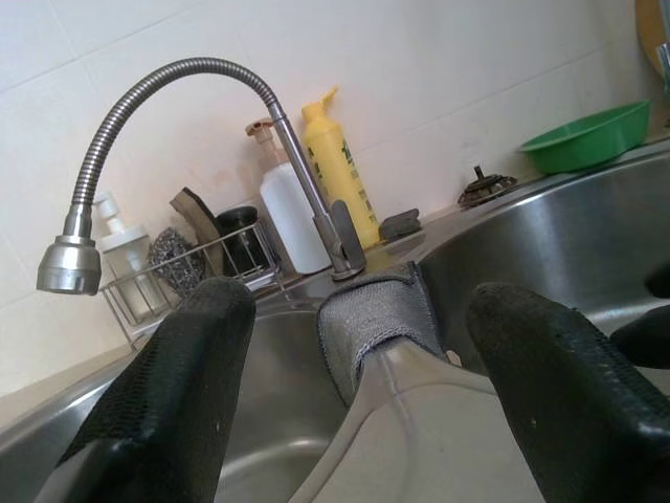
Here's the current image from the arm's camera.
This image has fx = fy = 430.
**Checking: how far is the cloth located at (372,320) from my camera right now?**
31.6 cm.

**So how far is the surface at (563,218) from the cloth located at (372,320)?**
28.3 cm.

**Is the surface at (563,218) at less than 87 cm from the camera?**
Yep.

